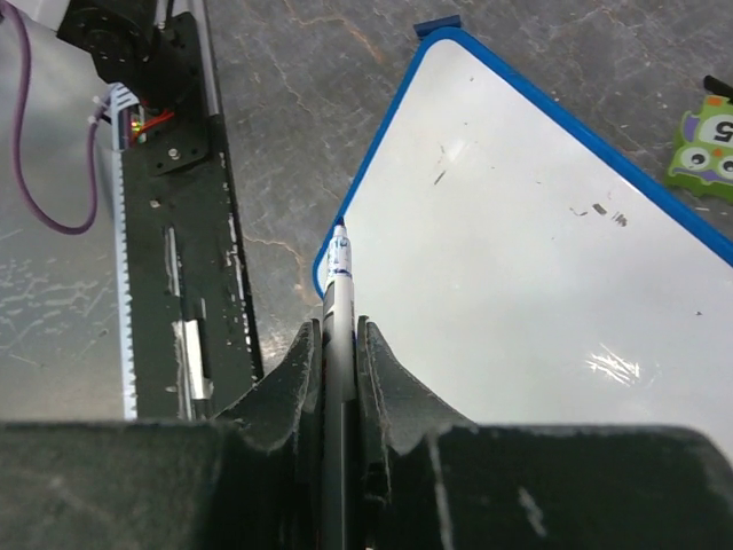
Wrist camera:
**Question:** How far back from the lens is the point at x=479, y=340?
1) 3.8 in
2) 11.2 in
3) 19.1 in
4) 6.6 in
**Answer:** 2) 11.2 in

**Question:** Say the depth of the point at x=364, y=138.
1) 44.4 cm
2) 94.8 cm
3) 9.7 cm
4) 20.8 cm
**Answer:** 1) 44.4 cm

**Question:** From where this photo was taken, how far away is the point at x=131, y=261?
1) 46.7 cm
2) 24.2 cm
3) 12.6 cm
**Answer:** 1) 46.7 cm

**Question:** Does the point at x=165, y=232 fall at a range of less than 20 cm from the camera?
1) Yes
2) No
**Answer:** 2) No

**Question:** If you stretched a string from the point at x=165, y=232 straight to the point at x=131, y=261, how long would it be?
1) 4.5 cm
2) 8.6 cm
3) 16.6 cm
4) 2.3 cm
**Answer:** 1) 4.5 cm

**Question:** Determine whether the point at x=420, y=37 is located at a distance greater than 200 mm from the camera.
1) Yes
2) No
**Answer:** 1) Yes

